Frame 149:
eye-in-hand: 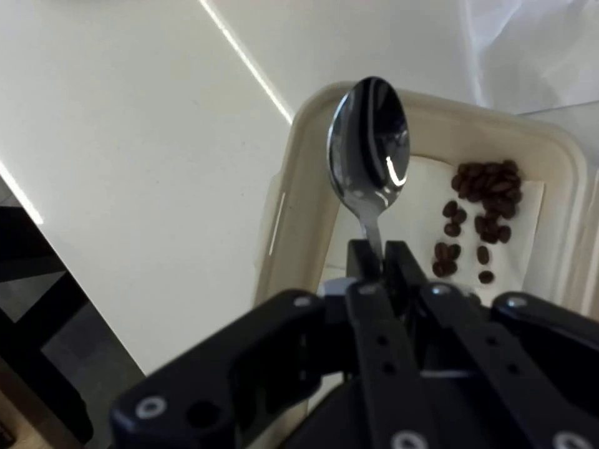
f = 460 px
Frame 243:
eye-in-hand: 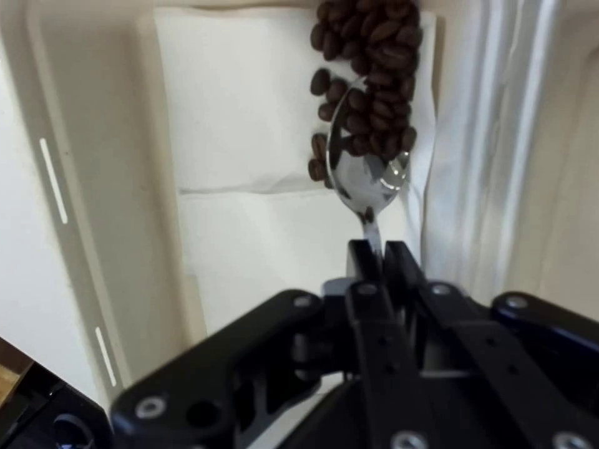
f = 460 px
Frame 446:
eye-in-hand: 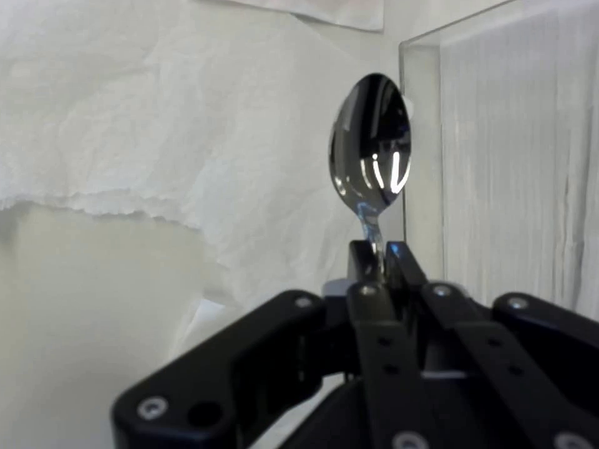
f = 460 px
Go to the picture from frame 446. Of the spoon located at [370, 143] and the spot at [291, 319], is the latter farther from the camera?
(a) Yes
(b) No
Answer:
(b)
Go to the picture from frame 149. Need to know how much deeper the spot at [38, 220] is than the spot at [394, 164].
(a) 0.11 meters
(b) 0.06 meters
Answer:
(a)
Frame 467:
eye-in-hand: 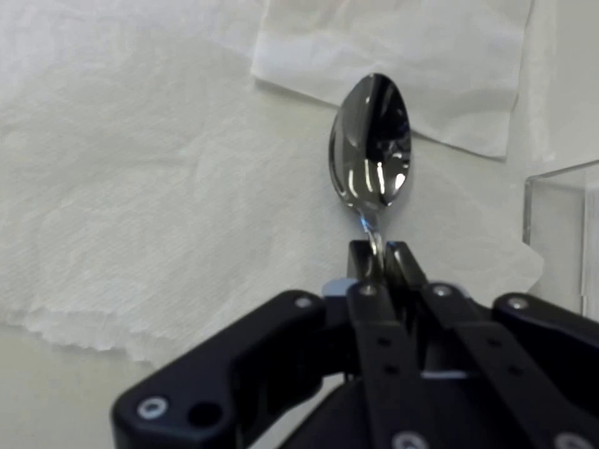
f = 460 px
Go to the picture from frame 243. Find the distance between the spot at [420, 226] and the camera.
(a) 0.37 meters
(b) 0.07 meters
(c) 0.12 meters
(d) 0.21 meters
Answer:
(d)
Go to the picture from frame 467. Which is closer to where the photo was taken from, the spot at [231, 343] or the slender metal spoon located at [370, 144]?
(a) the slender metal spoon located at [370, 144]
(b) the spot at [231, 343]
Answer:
(b)
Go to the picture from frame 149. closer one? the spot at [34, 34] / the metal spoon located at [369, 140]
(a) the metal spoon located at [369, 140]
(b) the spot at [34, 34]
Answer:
(a)
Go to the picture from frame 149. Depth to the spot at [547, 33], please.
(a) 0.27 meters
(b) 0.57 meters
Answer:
(a)
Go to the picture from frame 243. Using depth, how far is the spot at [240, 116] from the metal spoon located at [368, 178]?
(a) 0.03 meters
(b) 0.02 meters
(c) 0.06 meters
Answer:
(c)
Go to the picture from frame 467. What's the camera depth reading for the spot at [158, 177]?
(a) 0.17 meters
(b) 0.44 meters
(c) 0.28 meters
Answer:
(a)
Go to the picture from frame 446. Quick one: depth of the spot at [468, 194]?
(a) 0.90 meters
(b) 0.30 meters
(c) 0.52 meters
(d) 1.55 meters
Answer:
(b)
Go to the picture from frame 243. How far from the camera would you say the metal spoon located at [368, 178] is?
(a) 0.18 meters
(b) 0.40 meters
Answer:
(a)
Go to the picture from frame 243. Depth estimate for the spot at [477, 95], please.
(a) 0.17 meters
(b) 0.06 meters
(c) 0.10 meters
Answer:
(a)
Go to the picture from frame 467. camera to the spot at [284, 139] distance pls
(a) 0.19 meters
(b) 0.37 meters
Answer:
(a)
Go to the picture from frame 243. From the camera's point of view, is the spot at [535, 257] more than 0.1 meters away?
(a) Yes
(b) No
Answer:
(a)
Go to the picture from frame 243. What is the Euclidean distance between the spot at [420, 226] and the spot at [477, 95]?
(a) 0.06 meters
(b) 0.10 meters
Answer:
(a)
